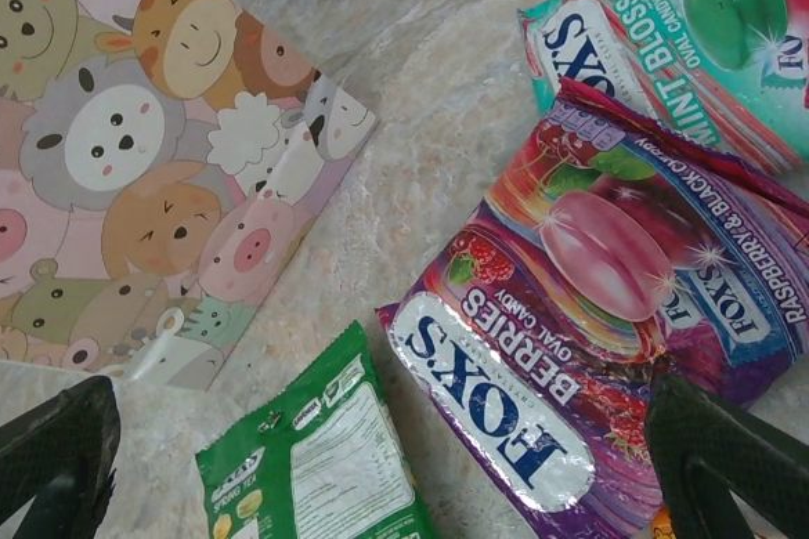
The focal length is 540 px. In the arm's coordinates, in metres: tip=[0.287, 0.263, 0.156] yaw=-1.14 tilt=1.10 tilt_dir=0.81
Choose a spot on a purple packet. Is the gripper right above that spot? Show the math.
Purple packet: at (588, 304)
Where the gripper would land: (599, 458)
Offset right in the image ≈ 0.012 m (as if seen from straight overhead; perspective puts the point's pixel left of the landing spot)
Offset up in the image ≈ 0.047 m
Image right, in the arm's axes = (cos(yaw), sin(yaw)) = (cos(-1.14), sin(-1.14)) = (0.418, -0.909)
Image up, in the arm's axes = (-sin(yaw), cos(yaw)) = (0.909, 0.418)
Move = offset right × image right + offset up × image up = 0.012 × (0.418, -0.909) + 0.047 × (0.909, 0.418) = (0.048, 0.009) m
New position = tip + move = (0.287, 0.263) + (0.048, 0.009) = (0.335, 0.272) m
Length of the move = √(0.048² + 0.009²) = 0.049 m
Lined up (within 0.02 m)? 0.049 ≥ 0.02, so no
